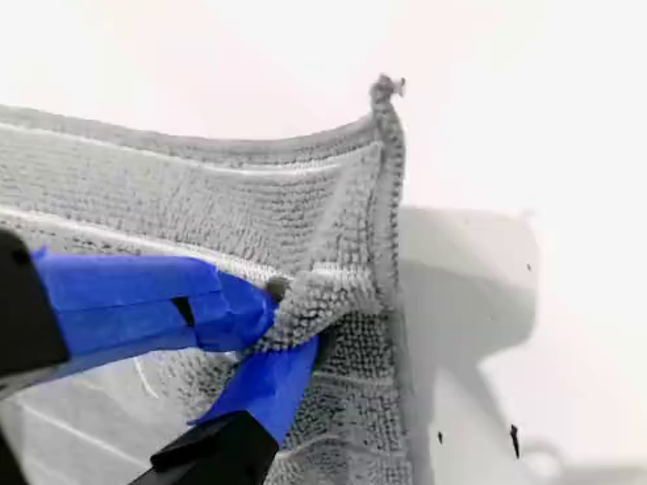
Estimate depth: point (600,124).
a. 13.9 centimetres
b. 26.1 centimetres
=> a
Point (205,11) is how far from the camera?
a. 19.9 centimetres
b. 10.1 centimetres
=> a
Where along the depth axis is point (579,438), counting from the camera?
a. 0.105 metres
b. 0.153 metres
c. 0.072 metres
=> b
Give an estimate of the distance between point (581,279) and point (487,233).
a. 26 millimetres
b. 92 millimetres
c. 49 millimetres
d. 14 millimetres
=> a
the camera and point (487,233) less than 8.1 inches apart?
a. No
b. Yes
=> b
